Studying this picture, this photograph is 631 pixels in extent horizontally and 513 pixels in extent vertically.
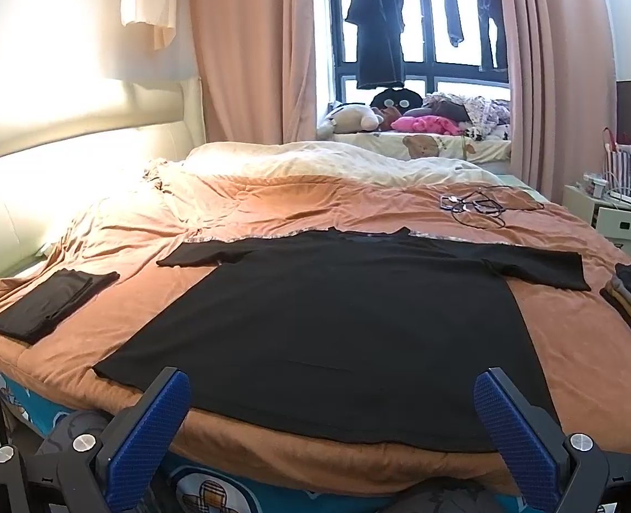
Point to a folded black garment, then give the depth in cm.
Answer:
[51, 300], 57.2 cm

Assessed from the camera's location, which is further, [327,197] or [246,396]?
[327,197]

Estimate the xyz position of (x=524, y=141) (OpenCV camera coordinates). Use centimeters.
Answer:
(109.4, -62.5, 155.2)

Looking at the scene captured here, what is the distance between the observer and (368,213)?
1.058 m

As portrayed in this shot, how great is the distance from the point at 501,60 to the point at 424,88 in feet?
2.395

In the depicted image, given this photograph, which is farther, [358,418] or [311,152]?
[311,152]

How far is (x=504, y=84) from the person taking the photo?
2.162 metres

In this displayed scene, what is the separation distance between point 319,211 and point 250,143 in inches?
43.67

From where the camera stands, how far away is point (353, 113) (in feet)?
6.178

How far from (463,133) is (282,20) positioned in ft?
4.006

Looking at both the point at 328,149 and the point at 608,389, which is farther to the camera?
the point at 328,149

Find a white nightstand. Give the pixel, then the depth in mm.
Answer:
(606, 215), 1220 mm

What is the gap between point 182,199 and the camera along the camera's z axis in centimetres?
122.3

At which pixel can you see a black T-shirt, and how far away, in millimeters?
(336, 325), 495 millimeters

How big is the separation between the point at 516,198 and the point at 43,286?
1455mm

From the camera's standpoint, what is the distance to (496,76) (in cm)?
215.6

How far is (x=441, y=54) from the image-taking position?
90.43 inches

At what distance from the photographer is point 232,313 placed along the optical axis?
535 mm

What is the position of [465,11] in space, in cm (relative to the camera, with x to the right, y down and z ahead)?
(105.4, -180.0, 190.6)

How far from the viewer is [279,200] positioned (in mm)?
1261
